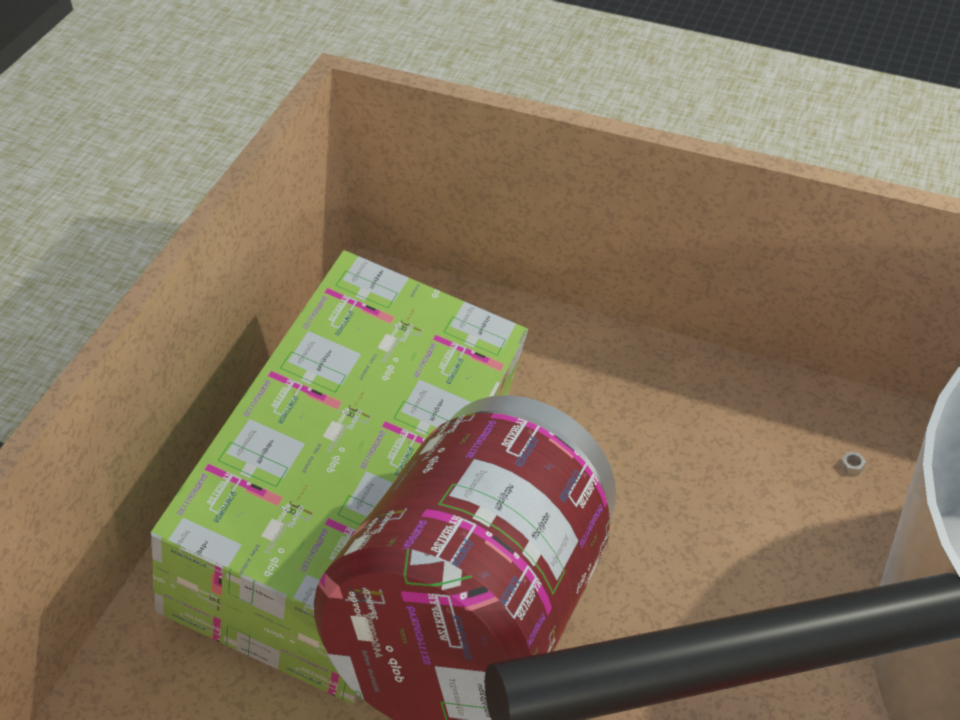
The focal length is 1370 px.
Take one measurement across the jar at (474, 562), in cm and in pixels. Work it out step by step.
True size ≈ 12.7 cm
Edge pixels: (369, 703), (579, 424)
Size in pixels = √((579 - 369)² + (703 - 424)²) = 349 px
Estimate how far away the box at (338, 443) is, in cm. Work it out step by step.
True size ≈ 17.9 cm
Edge pixels: (236, 649), (419, 283)
Size in pixels = √((419 - 236)² + (649 - 283)²) = 409 px
Depth = focal length · true size / size in pixels = 1370 · 17.9 / 409 = 60.0 cm
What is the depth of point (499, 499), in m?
0.464
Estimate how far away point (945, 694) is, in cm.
49.6
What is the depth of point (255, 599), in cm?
52.6
